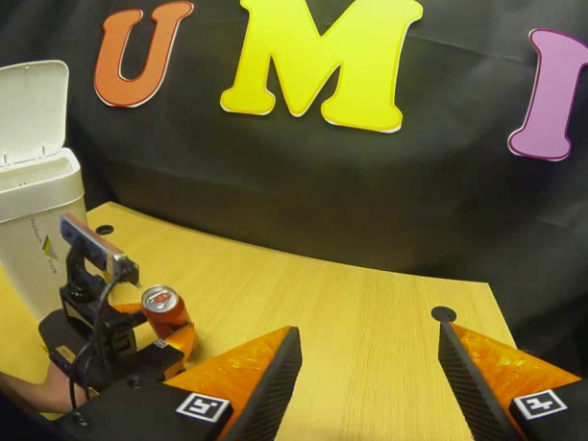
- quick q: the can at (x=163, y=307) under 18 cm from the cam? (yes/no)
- No.
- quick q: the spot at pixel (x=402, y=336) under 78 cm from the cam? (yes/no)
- Yes.
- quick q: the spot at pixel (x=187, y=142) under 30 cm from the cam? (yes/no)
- No.
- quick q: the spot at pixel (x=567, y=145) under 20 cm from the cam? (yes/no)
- No.
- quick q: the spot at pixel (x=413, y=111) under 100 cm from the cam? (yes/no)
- Yes.
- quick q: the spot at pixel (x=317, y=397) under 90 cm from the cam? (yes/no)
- Yes.
